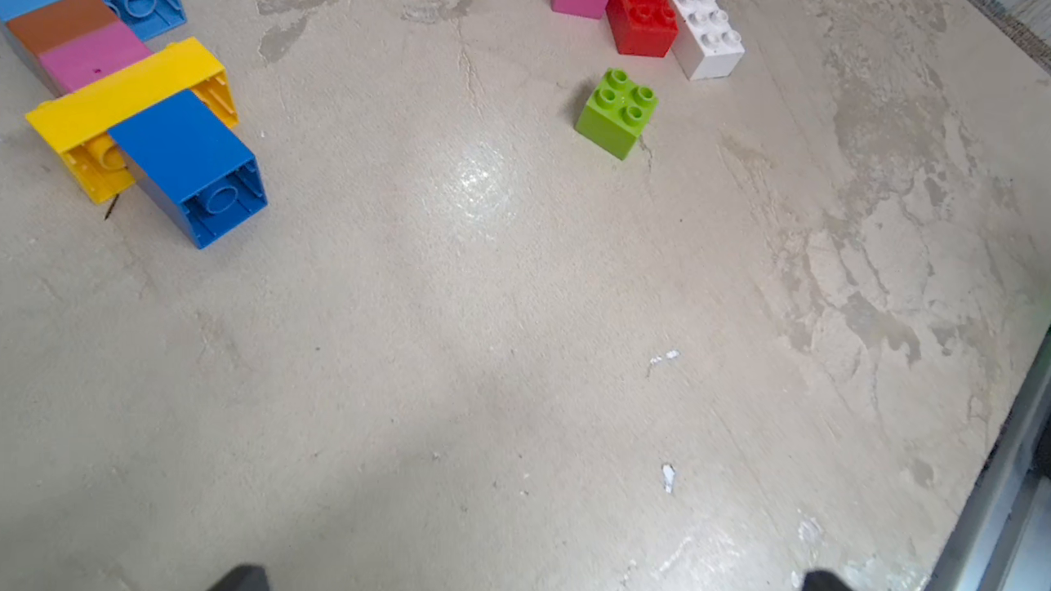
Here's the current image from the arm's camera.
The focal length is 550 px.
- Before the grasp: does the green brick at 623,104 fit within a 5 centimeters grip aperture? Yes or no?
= Yes.
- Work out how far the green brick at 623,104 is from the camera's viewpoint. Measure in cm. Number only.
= 28.0
